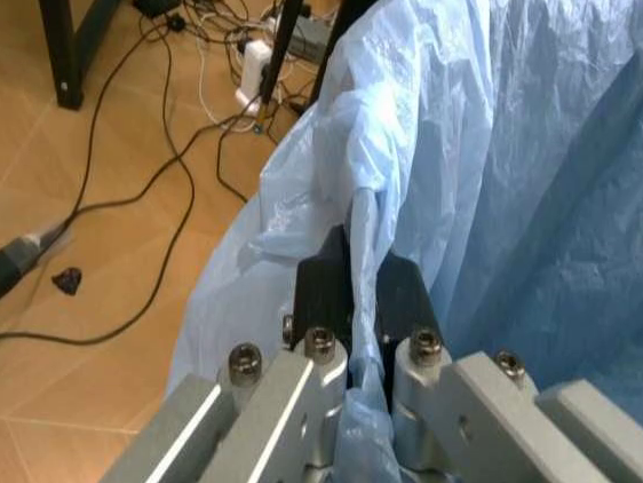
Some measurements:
Q: Point <487, 65> is how far from the camera in cm?
A: The depth is 14.7 centimeters.
Q: between point <620, 272> and point <100, 311> which is further from camera
A: That's point <100, 311>.
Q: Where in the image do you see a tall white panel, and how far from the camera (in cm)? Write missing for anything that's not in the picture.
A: missing
Q: blue bag visible? (yes/no)
A: yes
